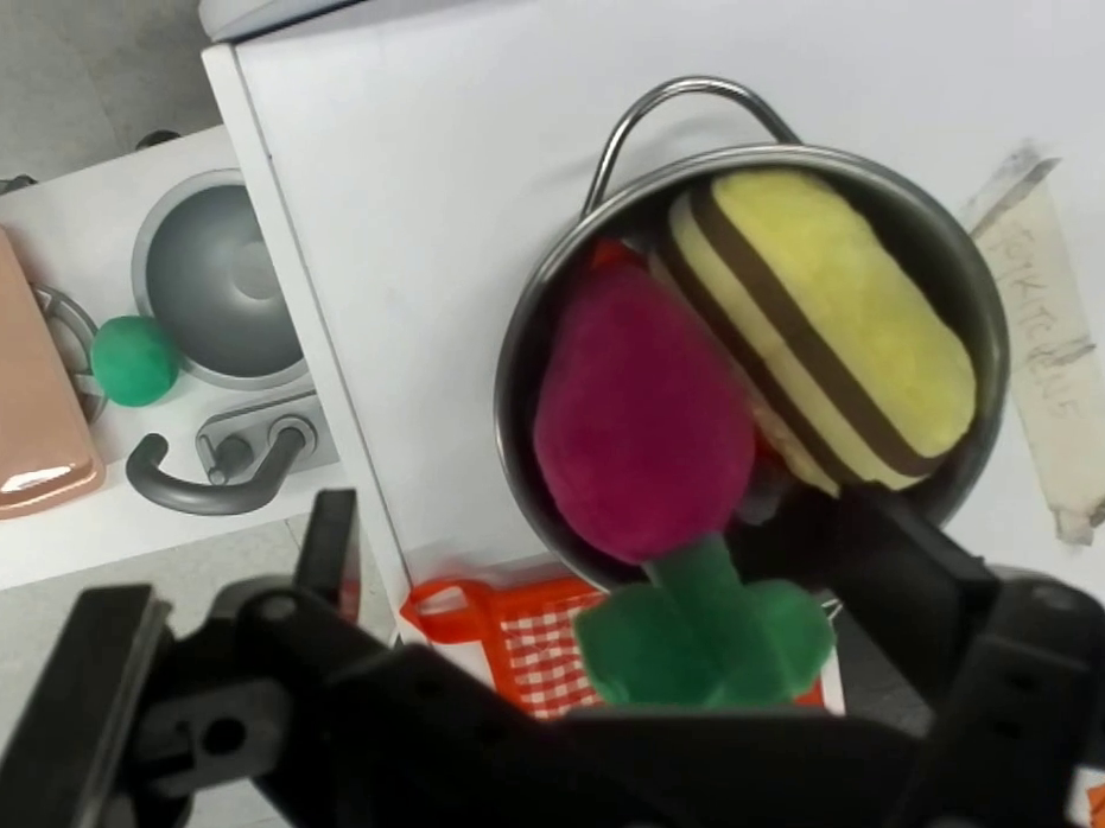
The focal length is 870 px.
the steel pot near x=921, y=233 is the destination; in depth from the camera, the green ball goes closer
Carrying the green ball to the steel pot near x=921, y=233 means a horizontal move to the right in the frame.
